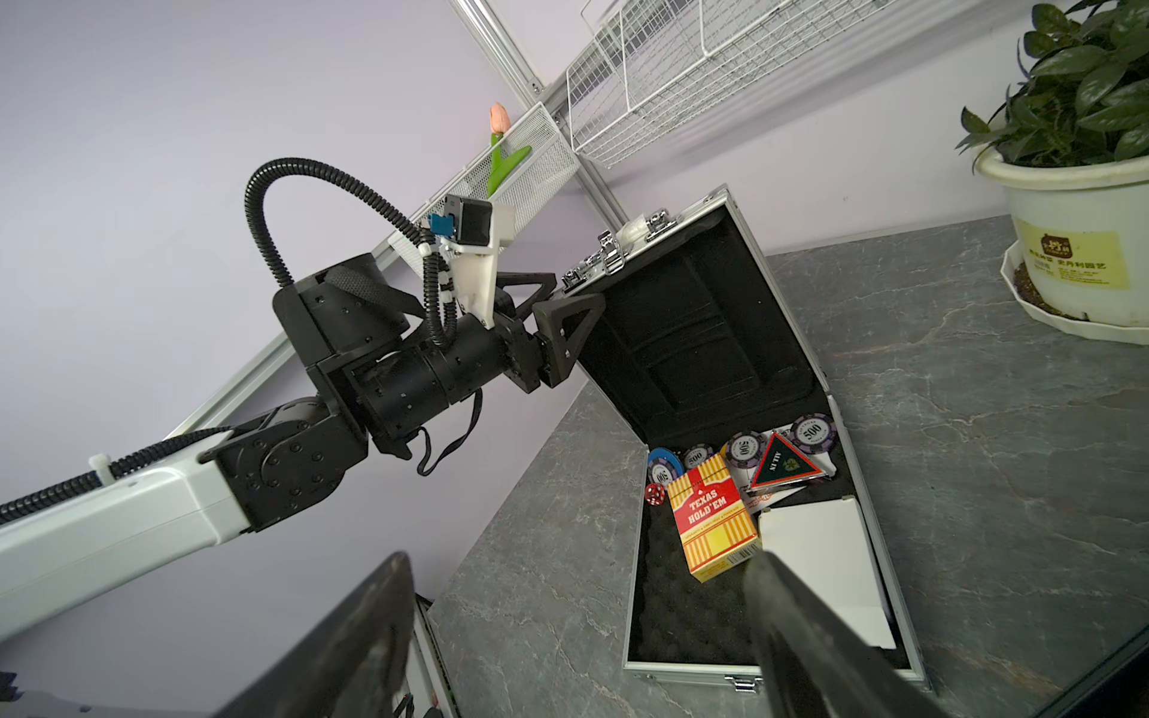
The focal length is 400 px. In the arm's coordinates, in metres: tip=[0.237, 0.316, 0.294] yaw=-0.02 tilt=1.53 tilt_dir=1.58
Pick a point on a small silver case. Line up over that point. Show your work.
Small silver case: pixel (684, 324)
Going straight down, the gripper lands: below the picture
Offset right in the picture ≈ 0.031 m
Offset up in the picture ≈ 0.254 m
Picture right, in the arm's axes = (cos(yaw), sin(yaw)) = (cos(-0.02), sin(-0.02)) = (1.000, -0.020)
Picture up, in the arm's axes = (-sin(yaw), cos(yaw)) = (0.020, 1.000)
Move = offset right × picture right + offset up × picture up = 0.031 × (1.000, -0.020) + 0.254 × (0.020, 1.000) = (0.036, 0.253) m
New position = tip + move = (0.237, 0.316) + (0.036, 0.253) = (0.273, 0.569) m
Length of the move = √(0.036² + 0.253²) = 0.256 m
Lined up before the move (within 0.02 m)? 0.256 ≥ 0.02, so no
